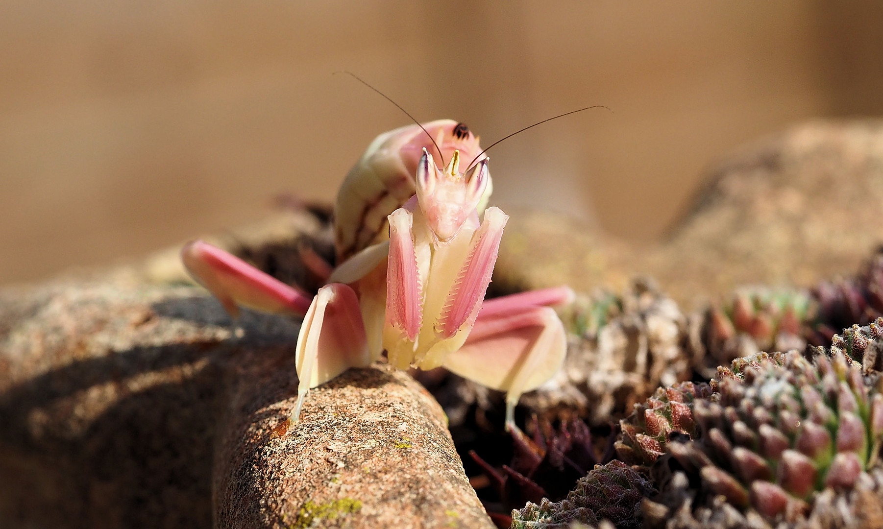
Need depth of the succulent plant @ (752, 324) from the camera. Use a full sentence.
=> The depth of the succulent plant @ (752, 324) is 8.8cm.
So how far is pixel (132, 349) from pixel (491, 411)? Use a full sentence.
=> Measured point to point, pixel (132, 349) and pixel (491, 411) are 3.6cm apart.
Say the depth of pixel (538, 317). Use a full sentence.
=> In this image, the depth of pixel (538, 317) is roughly 7.4cm.
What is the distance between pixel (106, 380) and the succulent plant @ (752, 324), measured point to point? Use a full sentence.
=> The actual distance between pixel (106, 380) and the succulent plant @ (752, 324) is close to 6.5cm.
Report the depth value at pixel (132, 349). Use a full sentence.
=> By my estimate, pixel (132, 349) is 8.5cm from the camera.
